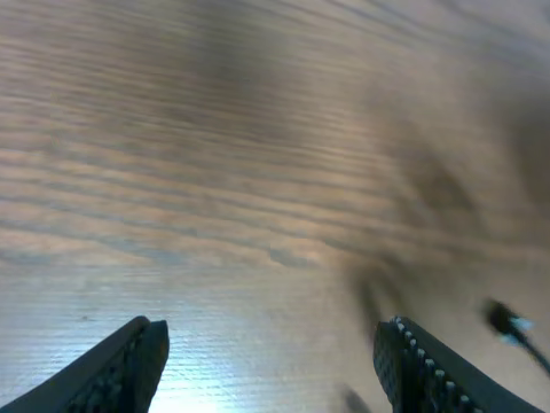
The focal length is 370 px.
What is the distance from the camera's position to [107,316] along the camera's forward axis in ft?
0.77

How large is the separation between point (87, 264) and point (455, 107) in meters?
0.32

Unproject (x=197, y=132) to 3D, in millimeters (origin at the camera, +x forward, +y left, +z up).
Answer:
(262, 55, 52)

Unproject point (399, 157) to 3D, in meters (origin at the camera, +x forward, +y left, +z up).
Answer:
(0.311, -0.103, 0.041)

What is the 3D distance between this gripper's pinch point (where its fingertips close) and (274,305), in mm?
176

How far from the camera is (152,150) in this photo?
25.2 centimetres

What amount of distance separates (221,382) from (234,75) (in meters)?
0.22

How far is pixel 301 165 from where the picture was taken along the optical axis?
11.16 inches

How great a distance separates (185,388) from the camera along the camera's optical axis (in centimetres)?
24.5

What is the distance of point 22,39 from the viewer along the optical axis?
233 mm

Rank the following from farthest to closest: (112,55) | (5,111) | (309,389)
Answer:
(309,389) > (112,55) > (5,111)

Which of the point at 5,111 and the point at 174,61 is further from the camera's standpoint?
the point at 174,61

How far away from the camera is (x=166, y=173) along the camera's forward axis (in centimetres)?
25.3

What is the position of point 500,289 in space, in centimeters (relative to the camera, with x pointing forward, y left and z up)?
(33.2, -20.2, -7.4)

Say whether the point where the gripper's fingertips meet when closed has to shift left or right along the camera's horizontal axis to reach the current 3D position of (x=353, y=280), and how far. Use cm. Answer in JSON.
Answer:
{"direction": "right", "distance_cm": 6.2}

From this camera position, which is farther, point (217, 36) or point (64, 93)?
point (217, 36)

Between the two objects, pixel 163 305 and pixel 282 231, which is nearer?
pixel 163 305

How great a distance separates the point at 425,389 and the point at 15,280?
23.7cm

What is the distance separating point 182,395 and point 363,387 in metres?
0.14

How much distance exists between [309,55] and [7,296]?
26.6 centimetres

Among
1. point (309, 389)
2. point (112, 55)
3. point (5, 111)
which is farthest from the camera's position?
point (309, 389)

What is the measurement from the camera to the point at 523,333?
1.101 ft

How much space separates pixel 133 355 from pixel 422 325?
276 mm

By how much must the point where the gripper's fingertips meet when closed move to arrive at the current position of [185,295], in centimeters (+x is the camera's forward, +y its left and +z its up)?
(15.4, 5.9, -2.6)

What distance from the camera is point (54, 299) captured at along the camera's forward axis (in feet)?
0.74

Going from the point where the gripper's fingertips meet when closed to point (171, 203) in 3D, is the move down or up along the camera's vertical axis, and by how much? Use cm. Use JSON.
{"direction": "up", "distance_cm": 3.6}

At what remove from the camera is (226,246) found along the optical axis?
0.855 feet
